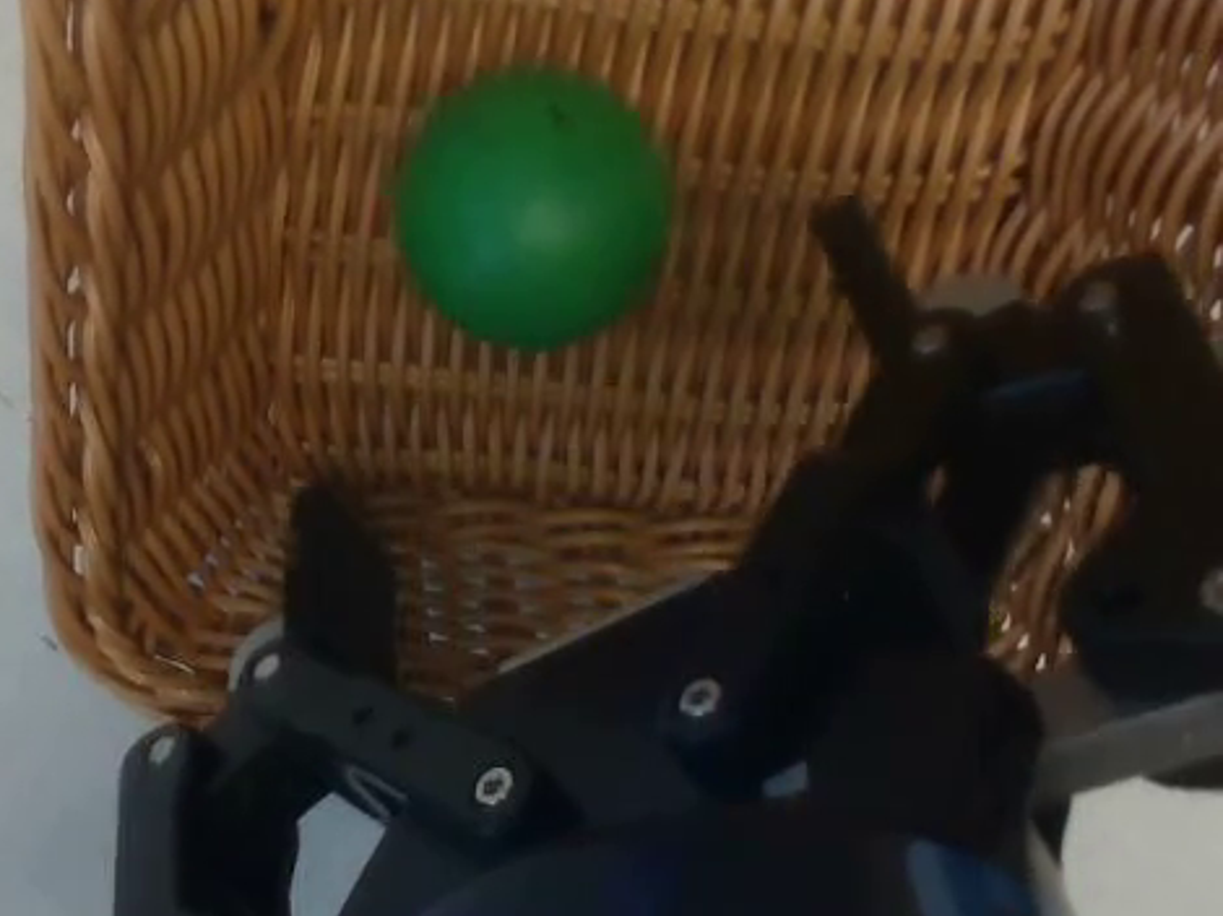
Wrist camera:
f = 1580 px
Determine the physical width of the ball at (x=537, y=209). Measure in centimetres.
4.6 centimetres
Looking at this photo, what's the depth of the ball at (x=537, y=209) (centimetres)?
25.0 centimetres
